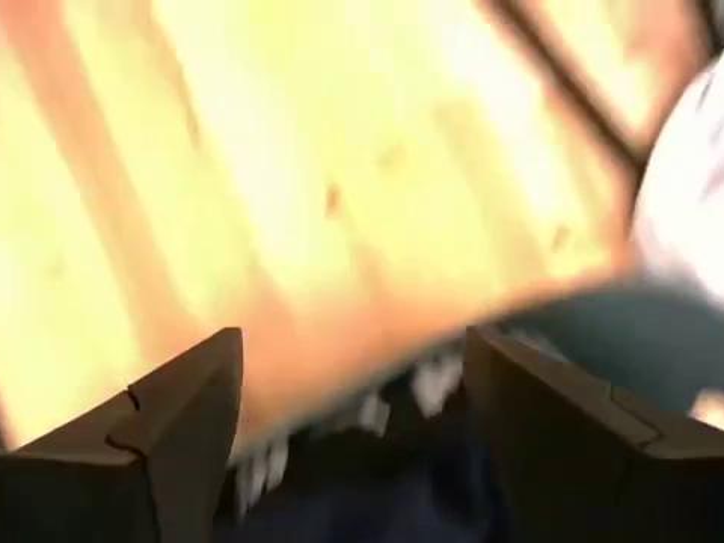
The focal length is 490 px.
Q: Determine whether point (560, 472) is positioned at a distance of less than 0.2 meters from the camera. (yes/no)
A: yes
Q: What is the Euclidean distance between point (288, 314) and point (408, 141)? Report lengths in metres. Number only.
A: 0.107
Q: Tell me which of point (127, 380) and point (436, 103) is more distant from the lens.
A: point (436, 103)
